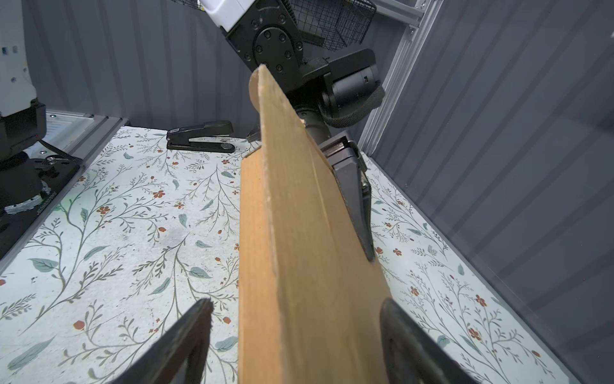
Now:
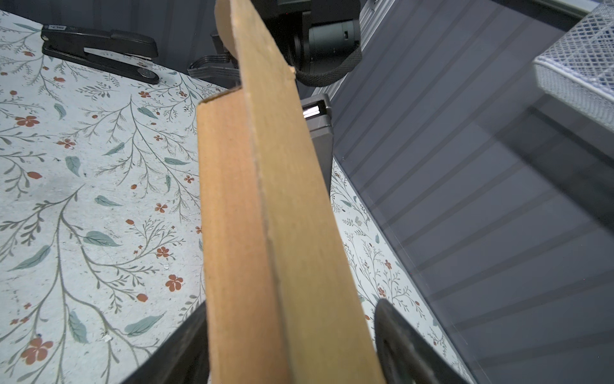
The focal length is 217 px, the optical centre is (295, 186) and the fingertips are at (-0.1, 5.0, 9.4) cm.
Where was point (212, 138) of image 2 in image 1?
[248, 180]
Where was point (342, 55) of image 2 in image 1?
[365, 96]
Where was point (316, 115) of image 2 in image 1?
[341, 149]
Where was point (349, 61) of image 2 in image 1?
[372, 99]
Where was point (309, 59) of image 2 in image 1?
[336, 106]
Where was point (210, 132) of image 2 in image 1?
[247, 177]
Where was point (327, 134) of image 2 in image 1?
[350, 163]
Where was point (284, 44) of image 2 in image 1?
[315, 100]
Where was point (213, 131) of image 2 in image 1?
[249, 175]
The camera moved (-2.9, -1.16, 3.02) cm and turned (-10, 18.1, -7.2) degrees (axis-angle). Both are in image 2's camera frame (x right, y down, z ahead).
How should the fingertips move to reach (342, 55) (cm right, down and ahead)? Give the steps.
In image 1: (365, 96)
Lens distortion: small
With the camera's turn undone = (365, 96) rotated by (10, -18.1, 7.2) degrees = (310, 61)
Shift in x = 310 - 342 = -32 px
Pixels from centre = 310 - 295 = 15 px
Depth = (focal length * move right - pixels from centre * move ahead) / shift = (217 * (-2.9) - 15 * 3.02) / (-32) = (-629.3 - 45.3) / (-32) = -674.6 / (-32) = 21.1 cm
Right of the camera: about 4.6 cm
Down from the camera: about -11.9 cm
Offset = (right, down, depth) - fingertips = (4.6, -11.9, 21.1) - (-0.1, 5.0, 9.4) = (4.7, -16.9, 11.7) cm
Between the fingers? no
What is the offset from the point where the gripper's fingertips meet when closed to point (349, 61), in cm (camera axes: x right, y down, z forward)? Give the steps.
In image 1: (372, 99)
Lens distortion: small
With the camera's turn undone = (372, 99) rotated by (10, -18.1, 7.2) degrees = (316, 66)
Shift in x = 316 - 349 = -33 px
Pixels from centre = 316 - 295 = 21 px
Depth = (focal length * move right - pixels from centre * move ahead) / shift = (217 * (-2.9) - 21 * 3.02) / (-33) = (-629.3 - 63.42) / (-33) = -692.72 / (-33) = 21.0 cm
Right of the camera: about 5.3 cm
Down from the camera: about -11.3 cm
Offset = (right, down, depth) - fingertips = (5.3, -11.3, 21.0) - (-0.1, 5.0, 9.4) = (5.4, -16.3, 11.6) cm
Between the fingers? no
